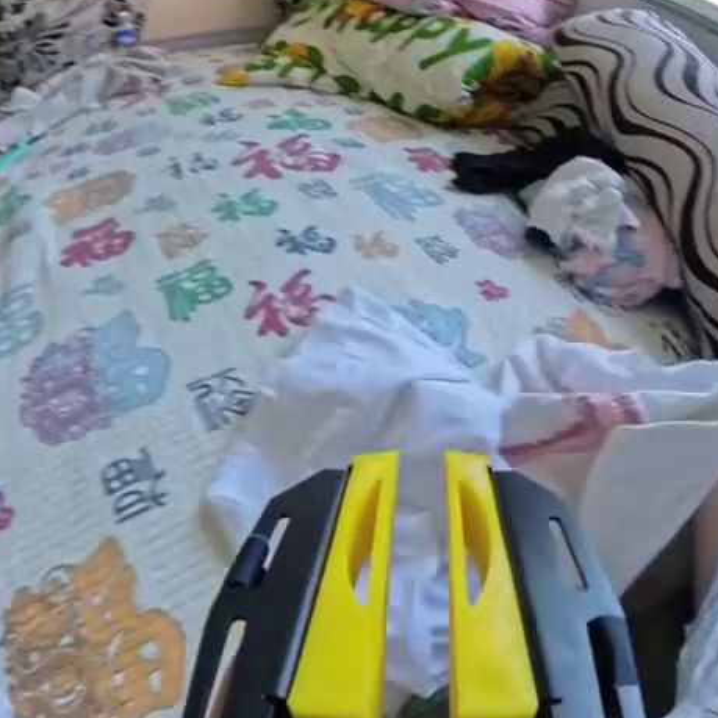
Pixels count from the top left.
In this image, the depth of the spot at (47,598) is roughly 34.6 centimetres.
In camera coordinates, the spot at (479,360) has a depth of 57.4 centimetres.
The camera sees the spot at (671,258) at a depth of 68.5 centimetres.
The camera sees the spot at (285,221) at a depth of 74.8 centimetres.
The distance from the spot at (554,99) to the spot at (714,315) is 85.9 centimetres.
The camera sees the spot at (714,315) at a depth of 61.8 centimetres.
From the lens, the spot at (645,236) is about 69.8 centimetres away.
